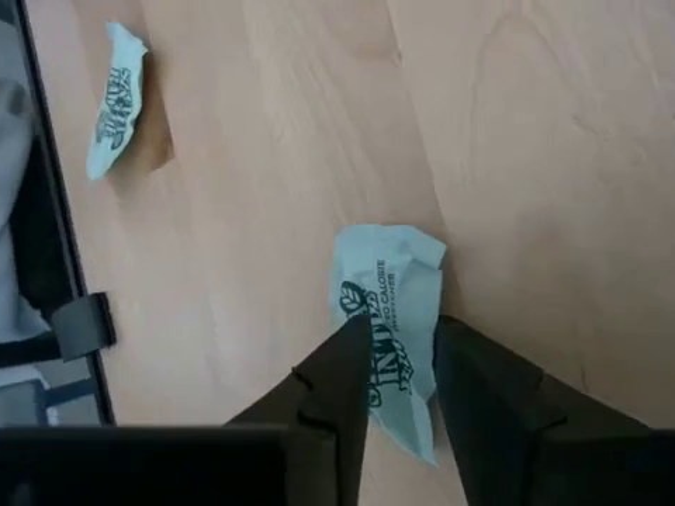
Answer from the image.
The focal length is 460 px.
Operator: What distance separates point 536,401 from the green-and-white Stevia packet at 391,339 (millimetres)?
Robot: About 34 mm.
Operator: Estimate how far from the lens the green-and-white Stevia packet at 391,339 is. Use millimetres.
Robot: About 92 mm.
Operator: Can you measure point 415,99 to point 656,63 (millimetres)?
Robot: 37 mm or so.
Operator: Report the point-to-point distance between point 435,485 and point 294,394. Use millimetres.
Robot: 48 mm
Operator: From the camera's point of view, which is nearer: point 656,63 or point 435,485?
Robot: Point 656,63, I think.
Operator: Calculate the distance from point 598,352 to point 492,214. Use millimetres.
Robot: They're about 30 mm apart.
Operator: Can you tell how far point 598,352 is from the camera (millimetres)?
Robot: I'd estimate 75 mm.
